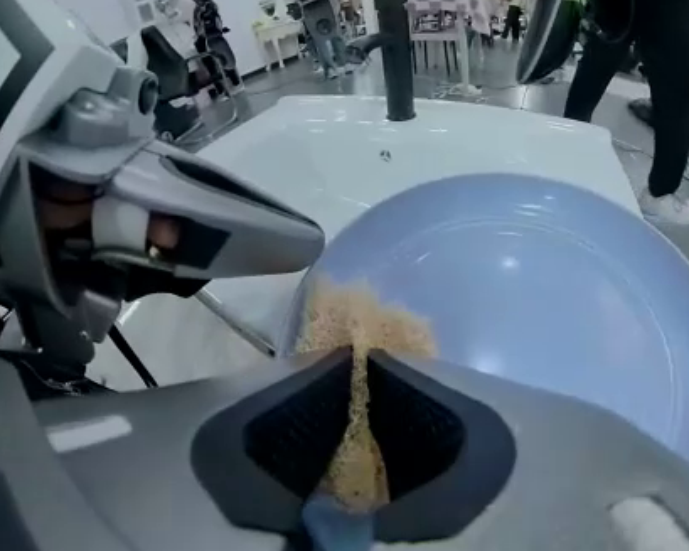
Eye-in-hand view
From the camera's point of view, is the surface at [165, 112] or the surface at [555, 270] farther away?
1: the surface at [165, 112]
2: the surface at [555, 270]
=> 1: the surface at [165, 112]
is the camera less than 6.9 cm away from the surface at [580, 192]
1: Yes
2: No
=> 2: No
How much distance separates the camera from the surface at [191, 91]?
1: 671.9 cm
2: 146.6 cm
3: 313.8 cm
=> 2: 146.6 cm
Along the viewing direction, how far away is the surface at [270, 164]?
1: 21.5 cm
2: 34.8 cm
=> 2: 34.8 cm
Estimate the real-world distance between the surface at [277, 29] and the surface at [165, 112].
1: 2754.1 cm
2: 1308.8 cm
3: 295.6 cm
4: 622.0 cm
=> 3: 295.6 cm
